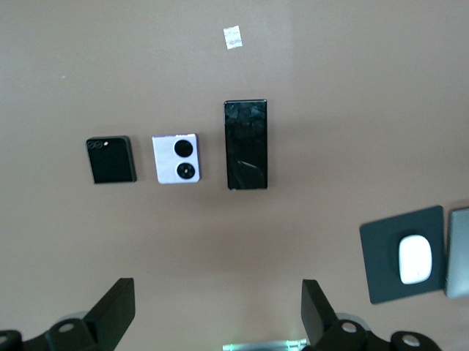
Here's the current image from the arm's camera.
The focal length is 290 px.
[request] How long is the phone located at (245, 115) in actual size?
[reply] 6.1in.
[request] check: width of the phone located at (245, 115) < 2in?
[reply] No.
